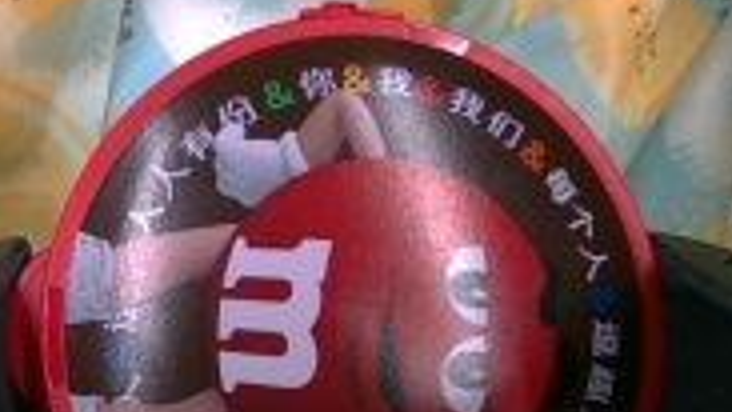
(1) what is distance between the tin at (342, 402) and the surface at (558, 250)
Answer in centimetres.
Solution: 3 cm
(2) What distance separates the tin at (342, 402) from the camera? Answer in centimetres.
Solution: 8 cm
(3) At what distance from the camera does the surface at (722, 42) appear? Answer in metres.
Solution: 0.19 m
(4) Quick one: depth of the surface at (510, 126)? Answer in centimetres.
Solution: 9 cm
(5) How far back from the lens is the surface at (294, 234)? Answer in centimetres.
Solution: 8 cm
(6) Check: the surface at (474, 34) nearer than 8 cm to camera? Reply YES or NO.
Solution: NO
